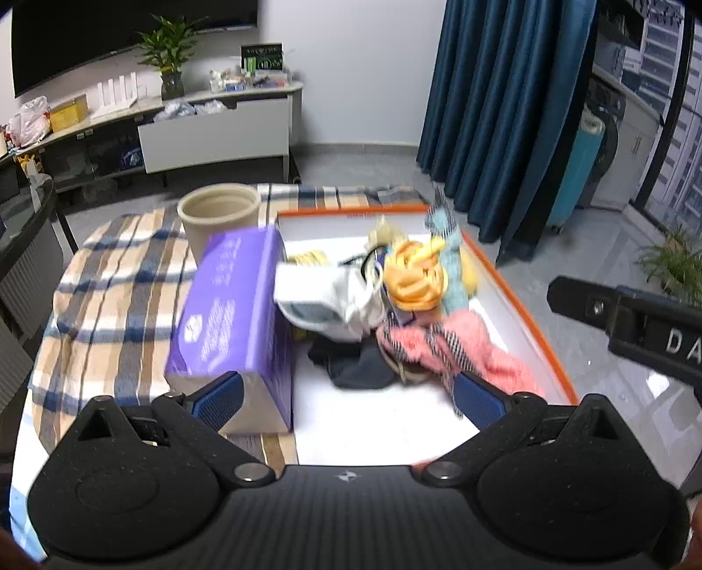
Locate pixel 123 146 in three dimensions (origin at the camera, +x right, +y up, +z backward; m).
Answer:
(-1.014, 0.678, -1.093)

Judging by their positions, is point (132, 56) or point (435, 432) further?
point (132, 56)

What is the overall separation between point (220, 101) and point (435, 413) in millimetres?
1308

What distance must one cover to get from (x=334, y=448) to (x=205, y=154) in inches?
48.84

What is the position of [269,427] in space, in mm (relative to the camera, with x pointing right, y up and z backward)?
(-60, -98, -228)

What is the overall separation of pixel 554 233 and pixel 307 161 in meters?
1.348

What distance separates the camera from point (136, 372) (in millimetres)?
271

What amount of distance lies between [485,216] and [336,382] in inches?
44.47

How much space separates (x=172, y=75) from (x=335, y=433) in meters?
1.500

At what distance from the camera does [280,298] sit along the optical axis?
228mm

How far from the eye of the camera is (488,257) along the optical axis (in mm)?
1158

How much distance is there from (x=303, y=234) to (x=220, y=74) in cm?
116.6

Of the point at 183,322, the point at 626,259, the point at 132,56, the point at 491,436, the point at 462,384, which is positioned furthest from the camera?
the point at 626,259

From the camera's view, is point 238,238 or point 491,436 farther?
point 238,238

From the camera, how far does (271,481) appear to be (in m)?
0.057

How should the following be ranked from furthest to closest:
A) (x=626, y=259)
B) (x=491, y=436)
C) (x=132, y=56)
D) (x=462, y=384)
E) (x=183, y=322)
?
(x=626, y=259) → (x=132, y=56) → (x=183, y=322) → (x=462, y=384) → (x=491, y=436)

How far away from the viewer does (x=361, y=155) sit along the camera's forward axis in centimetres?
177.0

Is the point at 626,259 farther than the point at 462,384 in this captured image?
Yes

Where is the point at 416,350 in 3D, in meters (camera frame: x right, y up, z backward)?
(0.057, -0.045, -0.271)

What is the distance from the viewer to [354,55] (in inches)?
52.89

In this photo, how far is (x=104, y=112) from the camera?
1.033 meters

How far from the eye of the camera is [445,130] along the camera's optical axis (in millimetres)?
1393

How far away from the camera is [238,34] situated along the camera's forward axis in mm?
1116
